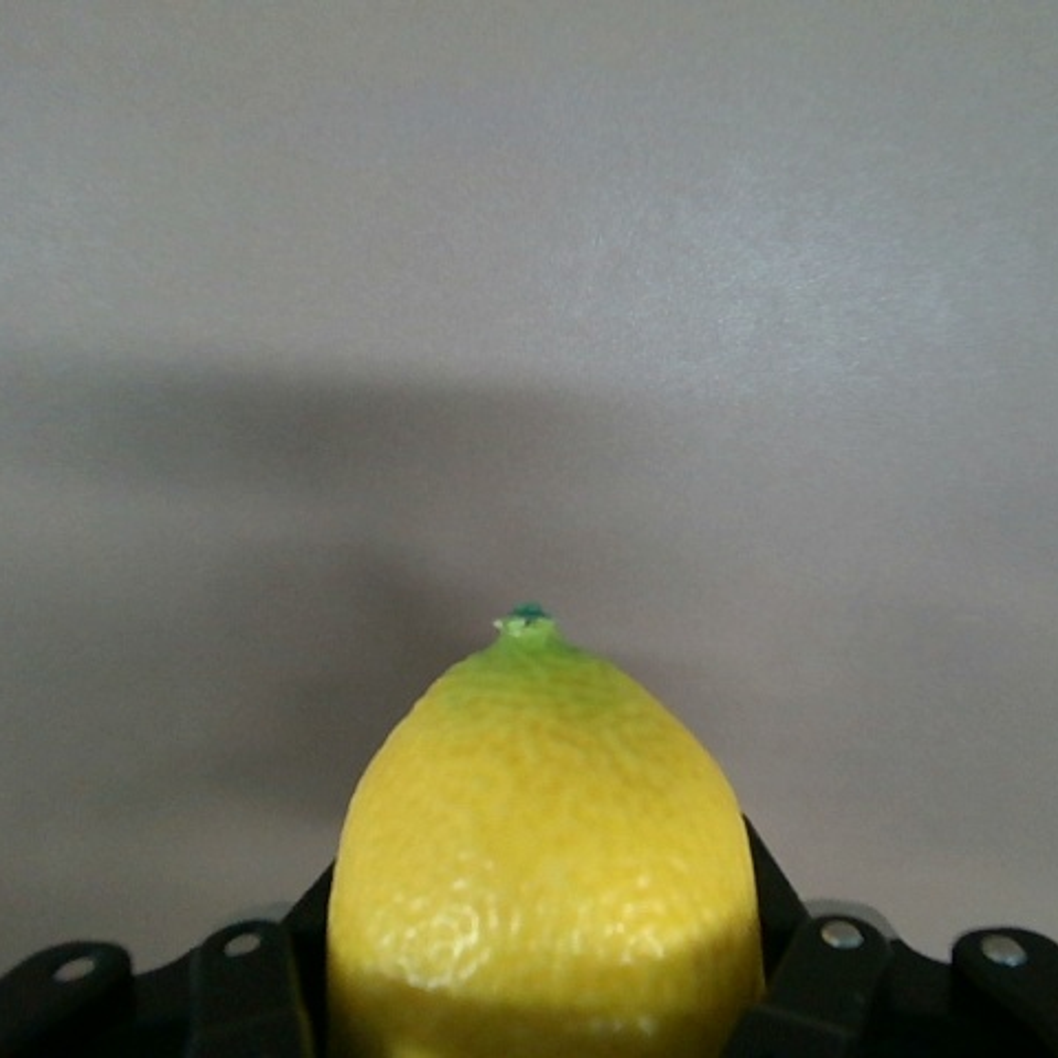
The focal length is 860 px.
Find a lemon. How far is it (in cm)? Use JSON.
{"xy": [541, 898], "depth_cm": 9.6}
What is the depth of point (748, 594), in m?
0.253
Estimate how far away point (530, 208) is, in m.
0.229
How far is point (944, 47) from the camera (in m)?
0.226
